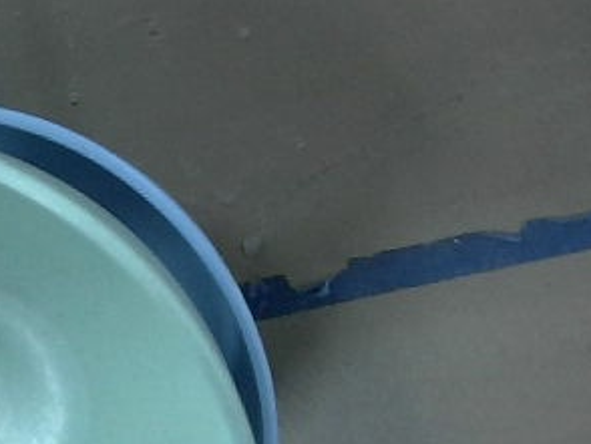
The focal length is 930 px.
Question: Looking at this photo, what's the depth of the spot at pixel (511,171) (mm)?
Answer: 226 millimetres

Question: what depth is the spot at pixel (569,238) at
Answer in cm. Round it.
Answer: 23 centimetres

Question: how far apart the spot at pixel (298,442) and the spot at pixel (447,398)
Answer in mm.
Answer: 38 millimetres

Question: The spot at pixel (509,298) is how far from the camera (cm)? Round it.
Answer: 23 centimetres

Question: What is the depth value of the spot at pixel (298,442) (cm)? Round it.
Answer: 24 centimetres

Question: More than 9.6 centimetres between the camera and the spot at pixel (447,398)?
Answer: yes

